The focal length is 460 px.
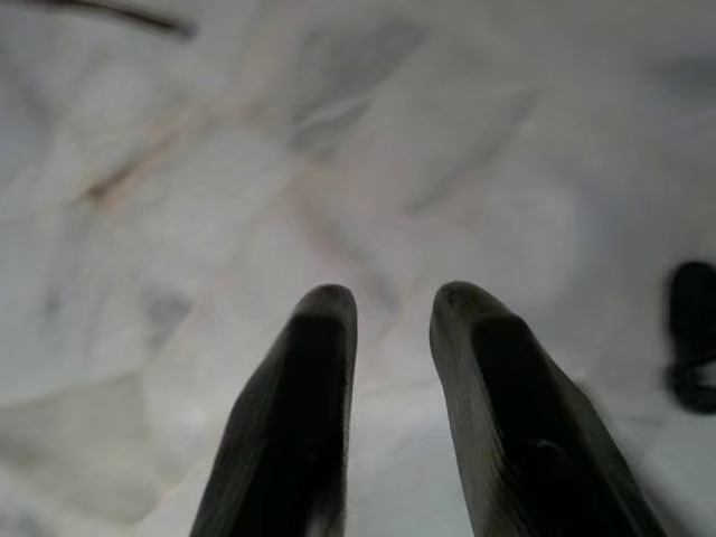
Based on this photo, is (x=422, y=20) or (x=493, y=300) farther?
(x=422, y=20)

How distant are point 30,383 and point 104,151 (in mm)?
456

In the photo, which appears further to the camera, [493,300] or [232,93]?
[232,93]

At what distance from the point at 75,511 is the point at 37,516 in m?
0.084

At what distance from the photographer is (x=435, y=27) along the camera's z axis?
0.768 m

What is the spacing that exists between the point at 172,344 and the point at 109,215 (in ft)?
0.848

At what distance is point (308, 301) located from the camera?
87 millimetres

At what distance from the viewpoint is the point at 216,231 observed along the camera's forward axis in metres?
0.774

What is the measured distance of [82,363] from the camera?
0.823m

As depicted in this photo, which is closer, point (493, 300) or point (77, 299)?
point (493, 300)

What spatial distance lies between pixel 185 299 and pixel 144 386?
17.5cm

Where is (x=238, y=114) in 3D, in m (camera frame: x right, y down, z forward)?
(-0.209, -0.259, 0.771)

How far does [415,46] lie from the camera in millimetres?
764

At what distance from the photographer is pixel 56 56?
822 millimetres

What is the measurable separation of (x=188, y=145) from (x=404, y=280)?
44.2cm

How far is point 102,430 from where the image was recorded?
0.816 m

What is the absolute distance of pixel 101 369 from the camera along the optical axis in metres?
0.815

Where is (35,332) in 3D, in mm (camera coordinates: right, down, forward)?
(-609, 124, 842)

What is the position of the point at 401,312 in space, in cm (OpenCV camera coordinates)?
(5.8, 6.8, 66.9)

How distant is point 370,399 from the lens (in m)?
0.679

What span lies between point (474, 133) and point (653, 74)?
0.353 m
